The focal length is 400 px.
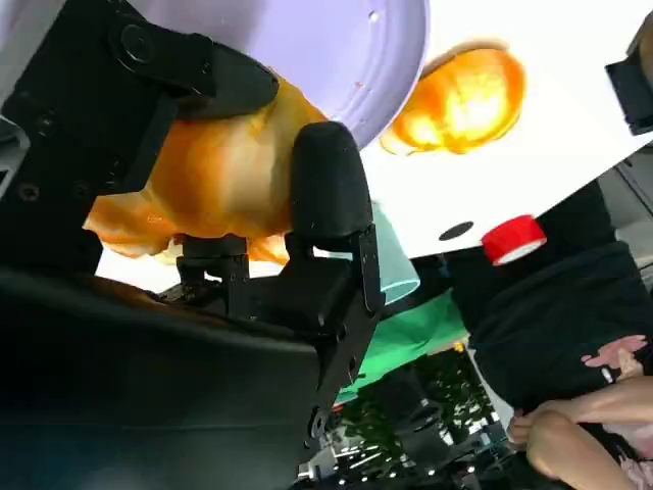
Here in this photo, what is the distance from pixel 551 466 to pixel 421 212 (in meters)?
0.558

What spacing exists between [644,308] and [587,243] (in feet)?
0.547

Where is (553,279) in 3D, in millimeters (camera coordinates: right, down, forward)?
(454, 61, 795)

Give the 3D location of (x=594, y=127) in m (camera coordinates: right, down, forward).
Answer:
(0.293, -0.134, 0.433)

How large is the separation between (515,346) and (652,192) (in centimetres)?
140.9

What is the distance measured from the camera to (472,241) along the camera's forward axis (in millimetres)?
705

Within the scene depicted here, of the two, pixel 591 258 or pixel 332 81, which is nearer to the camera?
pixel 332 81

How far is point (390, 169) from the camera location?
36.7 centimetres

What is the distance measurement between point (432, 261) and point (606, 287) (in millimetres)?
373

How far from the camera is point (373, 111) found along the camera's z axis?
254 millimetres

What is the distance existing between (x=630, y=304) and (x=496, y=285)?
246 millimetres

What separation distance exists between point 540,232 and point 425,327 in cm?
41.9

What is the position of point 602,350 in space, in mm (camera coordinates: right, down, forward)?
(529, 196, 760)

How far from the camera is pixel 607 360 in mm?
761

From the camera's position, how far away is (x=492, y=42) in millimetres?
260

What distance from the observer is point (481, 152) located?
1.305 feet

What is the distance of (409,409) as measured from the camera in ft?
6.957

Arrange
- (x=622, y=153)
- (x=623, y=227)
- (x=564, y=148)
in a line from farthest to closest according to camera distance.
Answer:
1. (x=623, y=227)
2. (x=622, y=153)
3. (x=564, y=148)

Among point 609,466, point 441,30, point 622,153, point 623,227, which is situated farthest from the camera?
point 623,227

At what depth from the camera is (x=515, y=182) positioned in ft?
1.660

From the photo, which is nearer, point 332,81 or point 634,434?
point 332,81

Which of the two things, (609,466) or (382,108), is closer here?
(382,108)

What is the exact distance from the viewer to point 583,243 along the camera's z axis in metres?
0.803
